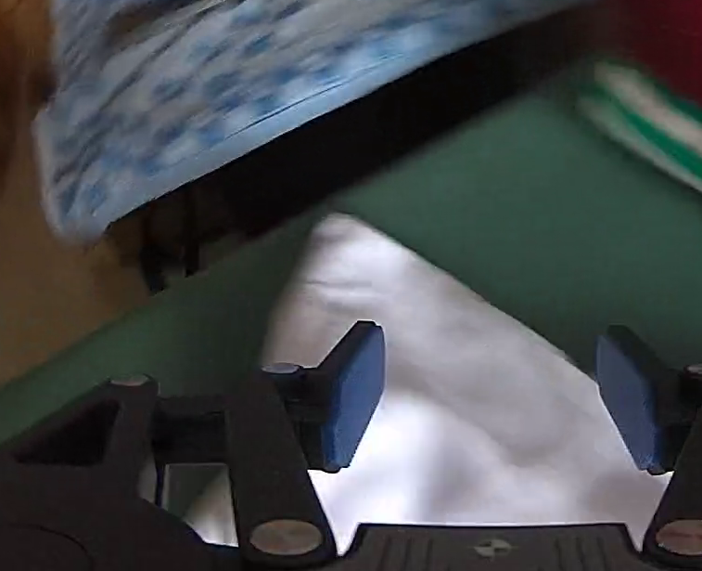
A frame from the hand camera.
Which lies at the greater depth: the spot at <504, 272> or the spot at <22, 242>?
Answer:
the spot at <22, 242>
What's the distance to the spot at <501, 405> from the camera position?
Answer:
10.0 inches
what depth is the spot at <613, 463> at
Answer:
9.0 inches
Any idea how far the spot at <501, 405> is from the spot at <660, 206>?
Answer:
4.8 inches
